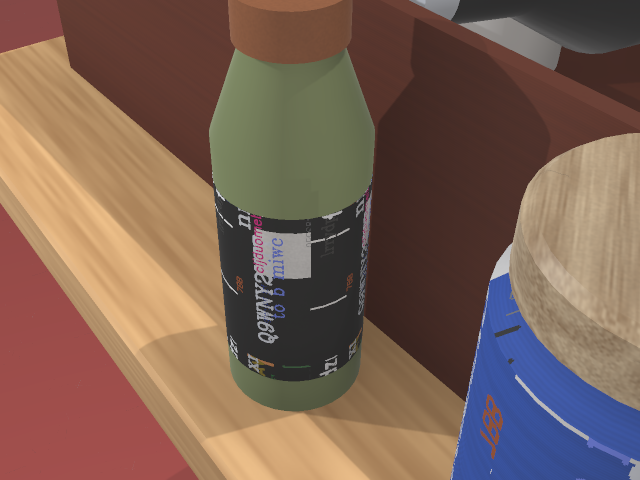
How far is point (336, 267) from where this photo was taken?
0.229 metres

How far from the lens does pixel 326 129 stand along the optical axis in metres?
0.203

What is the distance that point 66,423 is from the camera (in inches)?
50.58

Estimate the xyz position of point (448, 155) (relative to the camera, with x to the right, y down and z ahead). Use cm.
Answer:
(3.5, -2.3, 22.5)

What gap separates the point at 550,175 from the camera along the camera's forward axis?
0.433 ft

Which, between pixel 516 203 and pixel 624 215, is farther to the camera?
pixel 516 203

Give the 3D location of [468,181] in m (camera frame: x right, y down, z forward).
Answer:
(0.040, -0.016, 0.223)

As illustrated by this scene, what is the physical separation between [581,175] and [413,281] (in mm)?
134

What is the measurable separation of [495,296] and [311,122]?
0.262ft

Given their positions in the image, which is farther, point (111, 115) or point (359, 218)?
point (111, 115)

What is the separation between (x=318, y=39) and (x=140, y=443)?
1159mm

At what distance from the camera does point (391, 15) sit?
220mm

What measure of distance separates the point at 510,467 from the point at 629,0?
0.794 ft

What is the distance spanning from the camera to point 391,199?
25.5 centimetres

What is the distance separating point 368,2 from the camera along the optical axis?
225 mm

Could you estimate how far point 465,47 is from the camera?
8.01 inches

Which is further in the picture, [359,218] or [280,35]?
[359,218]
